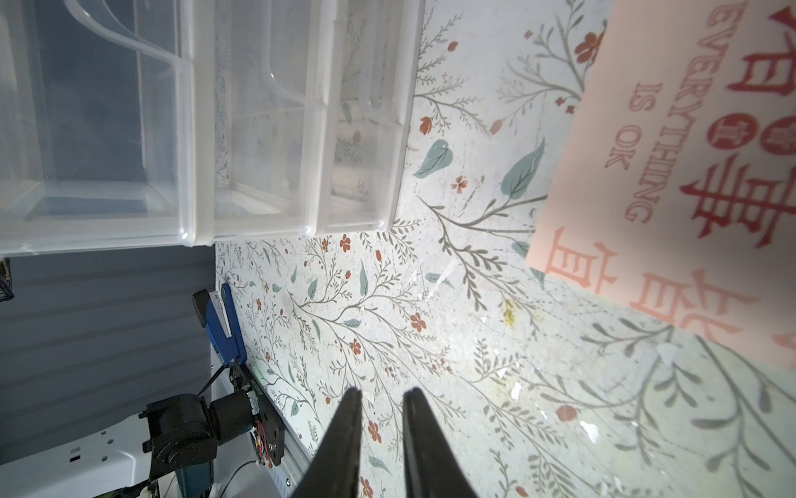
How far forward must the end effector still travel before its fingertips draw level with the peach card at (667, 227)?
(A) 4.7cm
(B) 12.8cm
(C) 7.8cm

(A)

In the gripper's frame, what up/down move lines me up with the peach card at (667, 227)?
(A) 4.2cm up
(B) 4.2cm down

(A)

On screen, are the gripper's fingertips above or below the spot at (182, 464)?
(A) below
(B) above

(B)

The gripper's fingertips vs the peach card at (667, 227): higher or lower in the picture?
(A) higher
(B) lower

(B)

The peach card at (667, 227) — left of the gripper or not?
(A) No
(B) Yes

(A)

